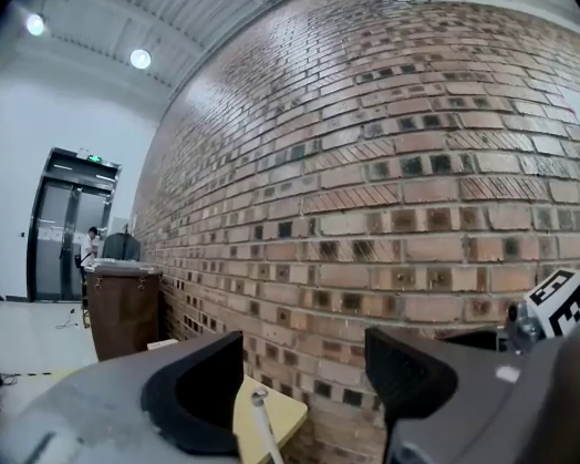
Estimate the distance from the camera to the spot at pixel (304, 112). No need to be exact.
502 millimetres.

From where this photo was taken, how far away is the spot at pixel (432, 288)? No need to be exact.
242 millimetres.

depth from camera for the spot at pixel (192, 200)
No need to be exact.
864 millimetres.

Which of the two, the spot at pixel (171, 193) or the spot at pixel (266, 284), is further from the camera?
The spot at pixel (171, 193).

Which would the camera see as farther away: the spot at pixel (322, 319) or the spot at pixel (390, 246)?
The spot at pixel (322, 319).

What distance is there between the spot at pixel (432, 288) and the spot at pixel (322, 319)? No need to be exact.
246 millimetres.

